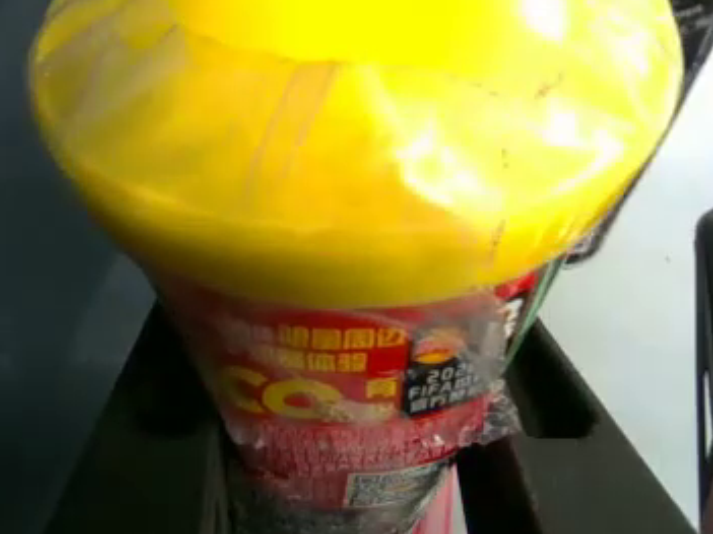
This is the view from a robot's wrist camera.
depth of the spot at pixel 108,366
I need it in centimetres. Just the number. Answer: 26.4
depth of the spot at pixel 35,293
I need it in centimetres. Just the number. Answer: 27.9
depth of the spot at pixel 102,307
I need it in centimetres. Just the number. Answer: 27.9
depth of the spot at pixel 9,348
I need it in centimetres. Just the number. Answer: 26.3
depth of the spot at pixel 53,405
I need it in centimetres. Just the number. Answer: 25.2
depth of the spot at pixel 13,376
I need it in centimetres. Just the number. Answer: 25.6
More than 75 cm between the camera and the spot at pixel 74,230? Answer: No
